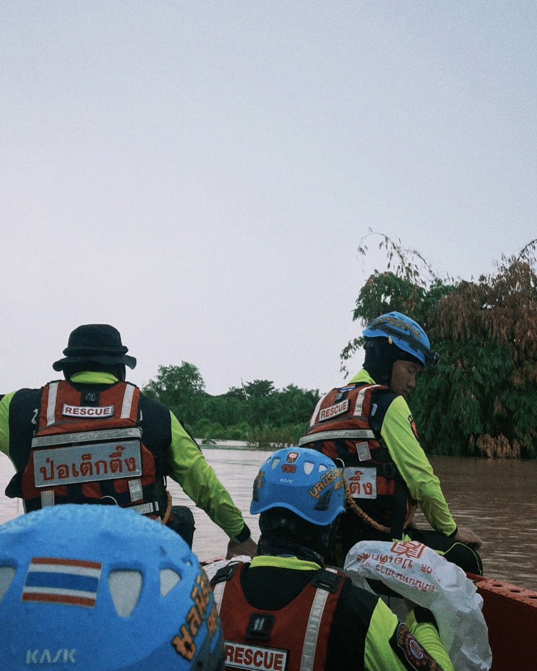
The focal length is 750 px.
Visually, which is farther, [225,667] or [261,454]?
[261,454]

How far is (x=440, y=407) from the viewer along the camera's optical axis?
25446 millimetres

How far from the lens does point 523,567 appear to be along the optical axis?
6.82m

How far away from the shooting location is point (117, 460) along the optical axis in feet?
11.5

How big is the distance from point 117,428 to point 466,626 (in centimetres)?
176

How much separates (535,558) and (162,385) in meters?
71.4

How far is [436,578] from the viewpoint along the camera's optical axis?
2.61 m

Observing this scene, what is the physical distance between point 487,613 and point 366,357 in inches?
62.5

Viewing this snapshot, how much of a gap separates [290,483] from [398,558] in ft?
1.80

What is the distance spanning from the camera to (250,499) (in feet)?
40.2

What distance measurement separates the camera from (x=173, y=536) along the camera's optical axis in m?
1.17

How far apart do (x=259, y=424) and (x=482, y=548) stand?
57.1 metres

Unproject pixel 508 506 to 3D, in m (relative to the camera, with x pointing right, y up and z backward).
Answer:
(3.70, -2.66, -11.65)

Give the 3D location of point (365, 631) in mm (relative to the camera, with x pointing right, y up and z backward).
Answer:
(260, -791, -1974)

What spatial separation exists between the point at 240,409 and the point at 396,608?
7307cm

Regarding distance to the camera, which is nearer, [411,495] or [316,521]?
[316,521]

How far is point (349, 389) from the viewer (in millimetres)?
4184

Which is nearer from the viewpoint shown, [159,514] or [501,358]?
[159,514]

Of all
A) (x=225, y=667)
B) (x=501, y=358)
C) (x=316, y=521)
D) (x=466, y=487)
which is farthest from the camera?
(x=501, y=358)

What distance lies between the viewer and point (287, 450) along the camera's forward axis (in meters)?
2.70

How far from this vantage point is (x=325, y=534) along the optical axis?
8.13ft

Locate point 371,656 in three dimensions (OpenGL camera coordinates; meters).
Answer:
(0.27, -0.86, -1.97)

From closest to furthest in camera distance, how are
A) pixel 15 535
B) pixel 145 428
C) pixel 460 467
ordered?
1. pixel 15 535
2. pixel 145 428
3. pixel 460 467
